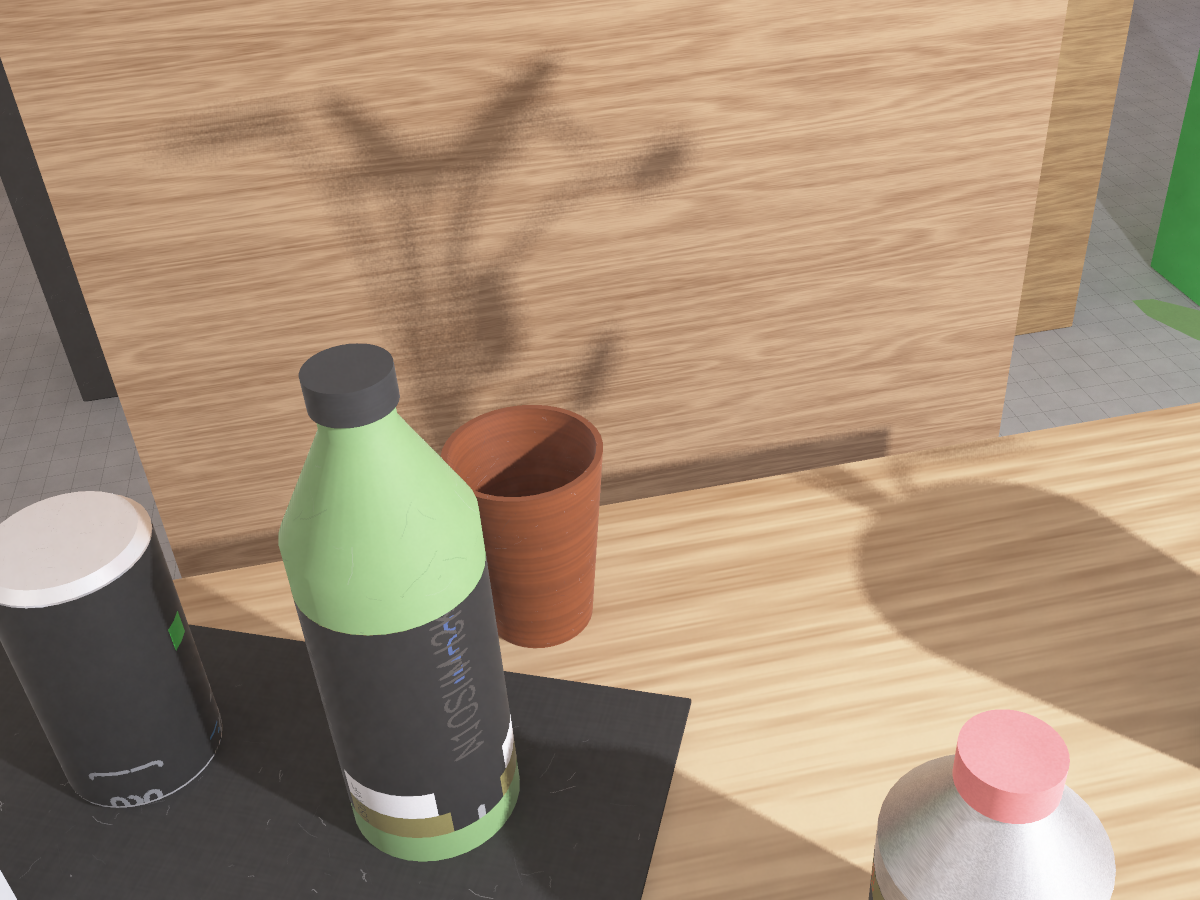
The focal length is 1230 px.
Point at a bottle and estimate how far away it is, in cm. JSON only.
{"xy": [398, 617], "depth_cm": 41.0}
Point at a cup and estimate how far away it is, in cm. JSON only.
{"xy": [535, 528], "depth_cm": 52.7}
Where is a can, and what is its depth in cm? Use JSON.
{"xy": [105, 648], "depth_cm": 46.4}
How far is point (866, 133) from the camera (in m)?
0.937
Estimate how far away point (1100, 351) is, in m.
1.881
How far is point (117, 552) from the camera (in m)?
0.459
